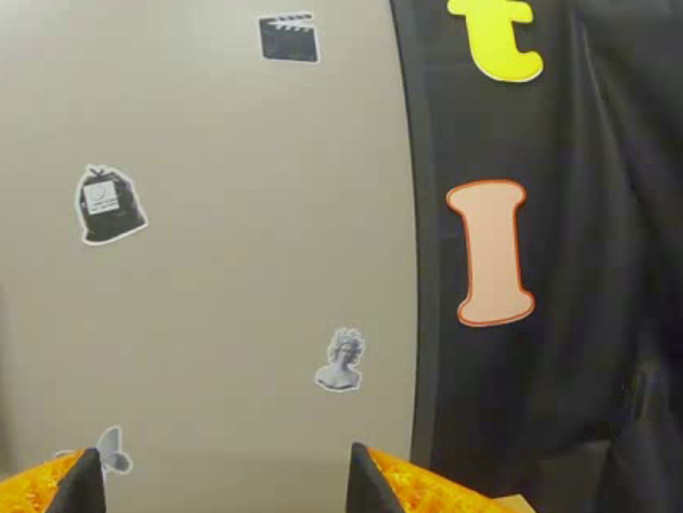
[INFO] lens-to-spot at x=444, y=41 distance: 38 inches
[INFO] depth of the spot at x=225, y=50: 13 inches
[INFO] estimated 3D distance, the spot at x=603, y=209 to the spot at x=444, y=41: 20 inches
[INFO] range to the spot at x=286, y=65: 13 inches
[INFO] the spot at x=603, y=209 z distance from camera: 38 inches
[INFO] the spot at x=418, y=253 to the spot at x=286, y=65 straight line: 7 inches
[INFO] the spot at x=543, y=57 depth value: 39 inches
